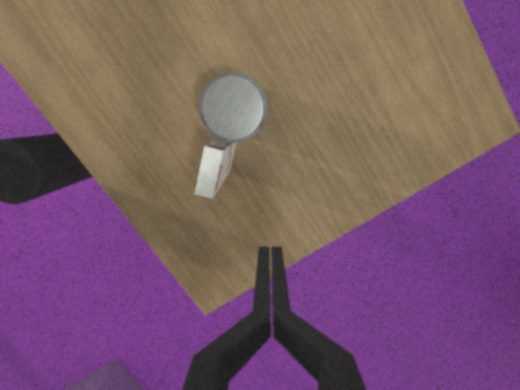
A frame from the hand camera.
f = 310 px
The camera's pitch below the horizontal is 75°.
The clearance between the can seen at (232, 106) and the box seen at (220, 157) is 6 millimeters.
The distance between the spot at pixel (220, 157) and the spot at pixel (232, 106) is 51 millimeters.
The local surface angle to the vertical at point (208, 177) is 90°.
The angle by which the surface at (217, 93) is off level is 0°.
